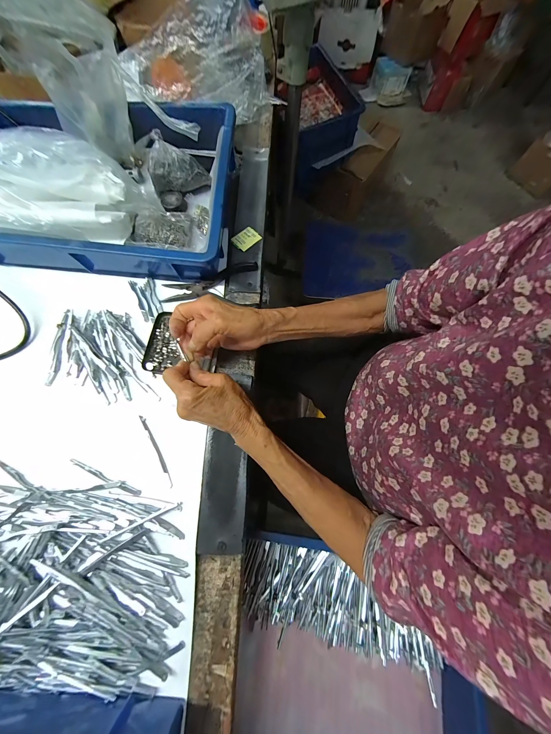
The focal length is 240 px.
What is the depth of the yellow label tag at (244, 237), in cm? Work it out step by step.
Opposite edges: (236, 248), (257, 232)
True size ≈ 4.6 cm
Apparent size = √((257 − 236)² + (248 − 232)²) = 26 px
Distance = focal length × true size / apparent size = 240 × 4.6 / 26 = 42.5 cm
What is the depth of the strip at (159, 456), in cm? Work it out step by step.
Opposite edges: (141, 415), (172, 485)
True size ≈ 10.2 cm
Apparent size = √((172 − 141)² + (485 − 415)²) = 77 px
Distance = focal length × true size / apparent size = 240 × 10.2 / 77 = 31.8 cm
